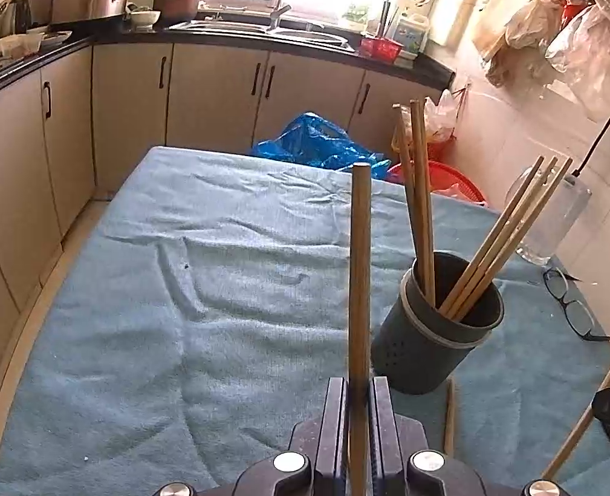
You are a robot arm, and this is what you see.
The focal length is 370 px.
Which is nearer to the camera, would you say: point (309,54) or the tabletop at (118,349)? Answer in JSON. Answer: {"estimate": "tabletop at (118,349)"}
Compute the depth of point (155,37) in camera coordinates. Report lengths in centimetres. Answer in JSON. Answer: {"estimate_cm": 115.3}
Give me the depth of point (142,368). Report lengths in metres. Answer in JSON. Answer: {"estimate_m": 0.262}
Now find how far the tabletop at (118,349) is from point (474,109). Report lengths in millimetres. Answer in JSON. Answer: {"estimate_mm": 1230}
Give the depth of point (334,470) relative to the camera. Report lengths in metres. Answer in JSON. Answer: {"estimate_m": 0.070}
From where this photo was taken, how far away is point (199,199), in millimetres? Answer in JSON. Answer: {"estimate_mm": 450}
